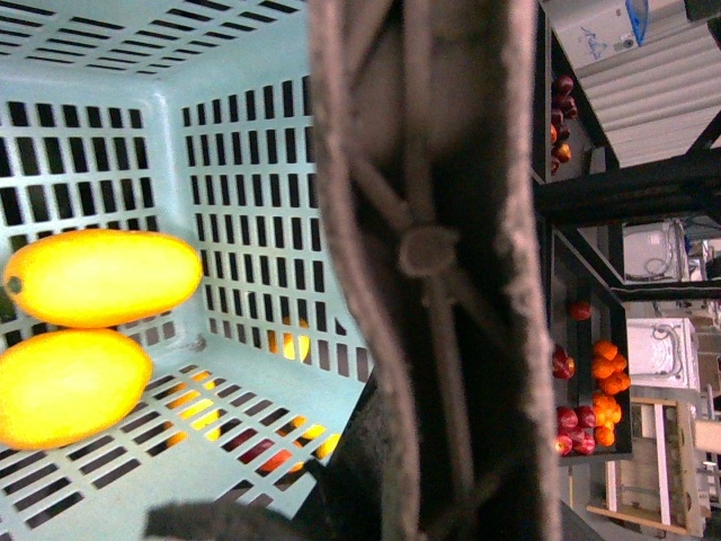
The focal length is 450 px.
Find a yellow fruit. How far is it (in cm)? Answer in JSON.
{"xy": [71, 382], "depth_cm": 23.5}
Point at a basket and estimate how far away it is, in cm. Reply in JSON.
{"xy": [156, 115], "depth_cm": 30.9}
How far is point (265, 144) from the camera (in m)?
0.277
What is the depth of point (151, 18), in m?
0.208
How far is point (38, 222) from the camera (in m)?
0.263
